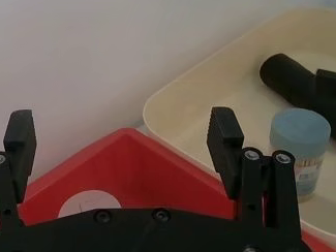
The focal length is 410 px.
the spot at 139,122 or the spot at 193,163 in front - The spot at 193,163
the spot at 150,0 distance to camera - 0.433 metres
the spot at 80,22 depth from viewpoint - 0.392 metres
